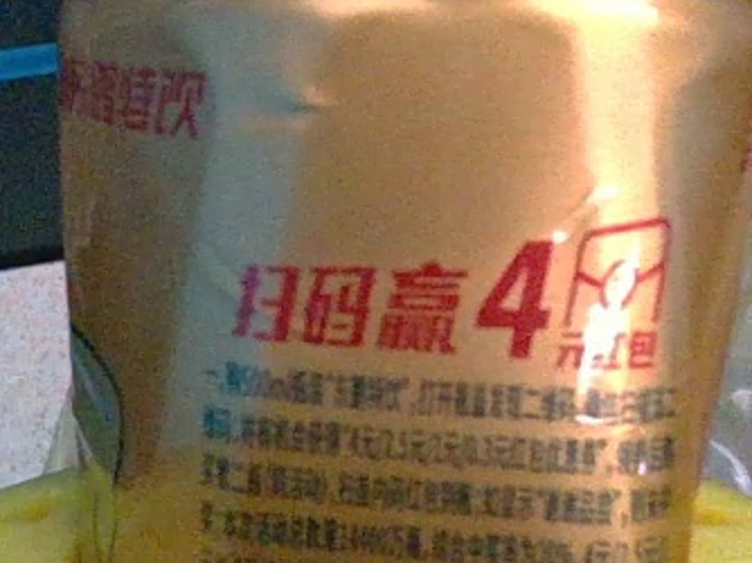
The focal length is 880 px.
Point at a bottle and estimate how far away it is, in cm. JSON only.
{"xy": [424, 48], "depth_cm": 5.7}
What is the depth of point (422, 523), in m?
0.057
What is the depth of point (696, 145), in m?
0.060
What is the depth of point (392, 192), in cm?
5.7
